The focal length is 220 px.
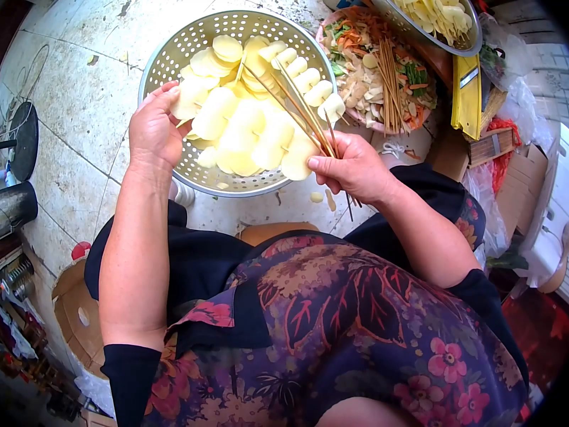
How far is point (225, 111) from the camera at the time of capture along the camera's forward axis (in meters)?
0.246

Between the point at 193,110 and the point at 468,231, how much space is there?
1.472 feet

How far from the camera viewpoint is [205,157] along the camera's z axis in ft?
1.277

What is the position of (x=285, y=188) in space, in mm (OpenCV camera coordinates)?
(5, -81, 700)

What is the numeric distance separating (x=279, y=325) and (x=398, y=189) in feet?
0.681

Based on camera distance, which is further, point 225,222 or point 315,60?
point 225,222

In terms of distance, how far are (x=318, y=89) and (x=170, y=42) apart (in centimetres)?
27.1

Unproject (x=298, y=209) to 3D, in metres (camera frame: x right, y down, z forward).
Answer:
(0.047, -0.013, 0.729)

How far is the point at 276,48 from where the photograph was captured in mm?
316

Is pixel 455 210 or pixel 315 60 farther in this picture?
pixel 315 60

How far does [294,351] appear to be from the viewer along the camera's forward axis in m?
0.171

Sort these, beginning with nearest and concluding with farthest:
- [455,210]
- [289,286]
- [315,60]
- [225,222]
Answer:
[289,286], [455,210], [315,60], [225,222]

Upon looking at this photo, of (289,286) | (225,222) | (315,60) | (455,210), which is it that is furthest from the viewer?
(225,222)

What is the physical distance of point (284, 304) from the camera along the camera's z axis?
19.7cm

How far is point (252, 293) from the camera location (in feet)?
0.739

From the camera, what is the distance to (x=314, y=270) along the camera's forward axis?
0.731 feet

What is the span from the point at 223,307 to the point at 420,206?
0.263 meters

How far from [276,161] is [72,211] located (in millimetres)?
975

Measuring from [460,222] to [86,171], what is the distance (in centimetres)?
111.1

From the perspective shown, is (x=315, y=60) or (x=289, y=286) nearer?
(x=289, y=286)

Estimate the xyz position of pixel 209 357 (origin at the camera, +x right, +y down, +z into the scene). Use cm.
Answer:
(-6.8, 13.7, 16.5)

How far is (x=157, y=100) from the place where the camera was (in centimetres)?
19.9

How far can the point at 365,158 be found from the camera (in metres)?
0.237
